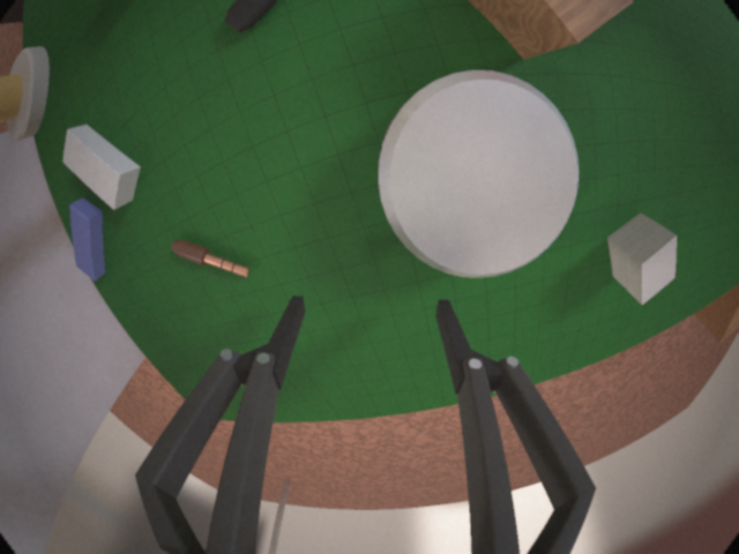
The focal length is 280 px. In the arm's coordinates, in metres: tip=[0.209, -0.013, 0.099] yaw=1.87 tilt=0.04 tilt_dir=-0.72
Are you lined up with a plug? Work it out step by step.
Plug: pixel (207, 256)
Going straight down, the gripper lands at: (373, 275)
Offset right in the picture ≈ -0.097 m
Offset up in the picture ≈ 0.013 m
Picture right, in the arm's axes = (cos(yaw), sin(yaw)) = (cos(1.87), sin(1.87)) = (-0.295, 0.956)
Picture up, in the arm's axes = (-sin(yaw), cos(yaw)) = (-0.956, -0.295)
Move = offset right · picture right + offset up · picture up = -0.097 · (-0.295, 0.956) + 0.013 · (-0.956, -0.295) = (0.016, -0.097) m
Goal = tip + move = (0.209, -0.013) + (0.016, -0.097) = (0.225, -0.110) m
Length of the move = √(0.016² + (-0.097)²) = 0.098 m
Lined up (within 0.02 m)? 0.098 ≥ 0.02, so no
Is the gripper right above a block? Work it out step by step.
Block: pixel (101, 165)
Going straight down, the gripper lands at: (373, 275)
Offset right in the picture ≈ -0.164 m
Offset up in the picture ≈ 0.082 m
Picture right, in the arm's axes = (cos(yaw), sin(yaw)) = (cos(1.87), sin(1.87)) = (-0.295, 0.956)
Picture up, in the arm's axes = (-sin(yaw), cos(yaw)) = (-0.956, -0.295)
Move = offset right · picture right + offset up · picture up = -0.164 · (-0.295, 0.956) + 0.082 · (-0.956, -0.295) = (-0.030, -0.181) m
Goal = tip + move = (0.209, -0.013) + (-0.030, -0.181) = (0.179, -0.194) m
Length of the move = √((-0.030)² + (-0.181)²) = 0.183 m
Lined up (within 0.02 m)? 0.183 ≥ 0.02, so no
